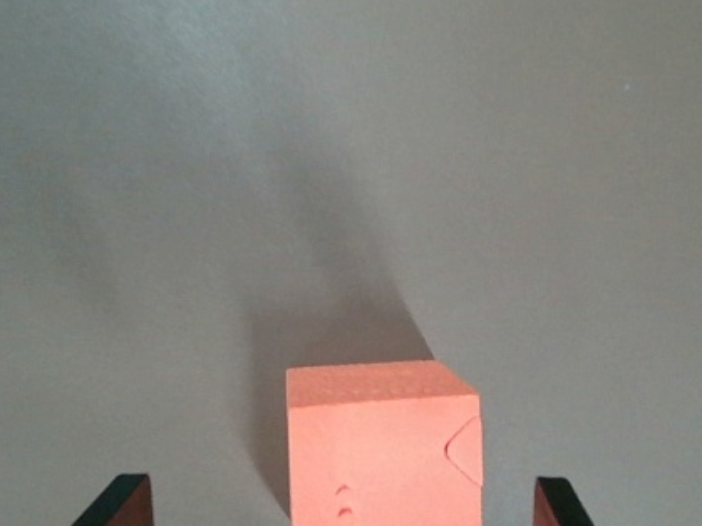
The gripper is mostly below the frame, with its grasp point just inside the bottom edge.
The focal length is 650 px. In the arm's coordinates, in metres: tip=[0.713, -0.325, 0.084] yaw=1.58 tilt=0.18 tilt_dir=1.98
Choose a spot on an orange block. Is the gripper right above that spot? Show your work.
Orange block: at (384, 434)
Going straight down, the gripper lands at: (332, 475)
Error right in the image ~ 0.016 m
Error up in the image ~ 0.012 m
Image right, in the arm's axes = (cos(yaw), sin(yaw)) = (cos(1.58), sin(1.58)) = (-0.009, 1.000)
Image up, in the arm's axes = (-sin(yaw), cos(yaw)) = (-1.000, -0.009)
Move = error right * image right + error up * image up = 0.016 * (-0.009, 1.000) + 0.012 * (-1.000, -0.009) = (-0.012, 0.016) m
Target = tip + move = (0.713, -0.325) + (-0.012, 0.016) = (0.701, -0.309) m
Distance to move = sqrt((-0.012)**2 + 0.016**2) = 0.02000 m
Lined up (within 0.02 m)? 0.02000 >= 0.02, so no
